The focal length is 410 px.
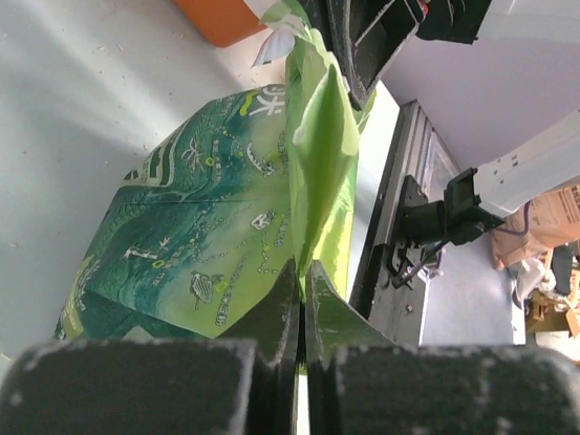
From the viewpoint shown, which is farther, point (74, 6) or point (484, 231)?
point (484, 231)

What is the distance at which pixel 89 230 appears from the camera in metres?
0.308

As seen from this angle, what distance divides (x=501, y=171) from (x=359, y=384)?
21.78 inches

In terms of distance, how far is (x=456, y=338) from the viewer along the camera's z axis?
26.94 inches

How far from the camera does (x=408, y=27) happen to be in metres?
0.243

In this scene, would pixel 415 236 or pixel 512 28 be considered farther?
pixel 415 236

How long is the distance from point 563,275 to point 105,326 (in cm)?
142.7

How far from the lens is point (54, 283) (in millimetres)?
284

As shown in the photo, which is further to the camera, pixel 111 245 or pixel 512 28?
pixel 512 28

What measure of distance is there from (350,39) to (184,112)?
0.222 metres

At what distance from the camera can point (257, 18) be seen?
39.4 centimetres

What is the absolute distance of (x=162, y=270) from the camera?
22.9cm

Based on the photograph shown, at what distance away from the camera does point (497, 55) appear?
2.343 ft

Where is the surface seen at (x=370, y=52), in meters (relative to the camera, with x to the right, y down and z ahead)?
(0.046, -0.093, 0.227)

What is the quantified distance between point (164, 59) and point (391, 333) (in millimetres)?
428

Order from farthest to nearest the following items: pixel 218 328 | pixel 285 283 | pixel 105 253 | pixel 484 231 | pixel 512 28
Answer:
pixel 484 231 → pixel 512 28 → pixel 105 253 → pixel 218 328 → pixel 285 283

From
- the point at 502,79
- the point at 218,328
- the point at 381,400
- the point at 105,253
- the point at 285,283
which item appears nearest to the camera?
the point at 381,400

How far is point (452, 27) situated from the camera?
0.318 metres

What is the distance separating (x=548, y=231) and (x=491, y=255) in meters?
0.214

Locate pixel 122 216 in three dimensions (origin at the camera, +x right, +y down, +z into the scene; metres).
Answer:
(-0.109, -0.001, 0.270)

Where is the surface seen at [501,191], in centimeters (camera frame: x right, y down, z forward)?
(27.1, -3.4, 51.1)

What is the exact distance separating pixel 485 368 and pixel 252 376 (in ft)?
0.067

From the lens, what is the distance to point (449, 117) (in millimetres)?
844
